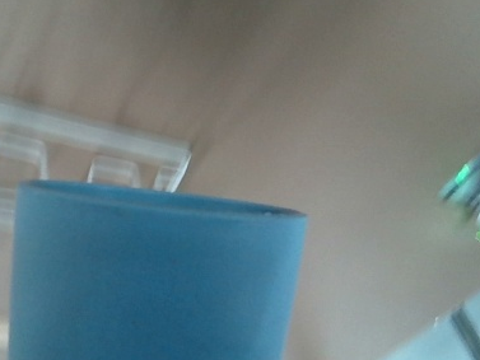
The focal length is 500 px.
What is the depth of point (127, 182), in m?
0.484
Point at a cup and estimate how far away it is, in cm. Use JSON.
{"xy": [153, 328], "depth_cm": 10.1}
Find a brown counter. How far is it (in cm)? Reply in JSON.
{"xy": [274, 36], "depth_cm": 38.9}
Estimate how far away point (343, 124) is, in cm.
46.5
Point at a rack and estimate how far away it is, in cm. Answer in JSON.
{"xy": [21, 155], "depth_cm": 44.2}
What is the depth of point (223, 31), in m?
0.379
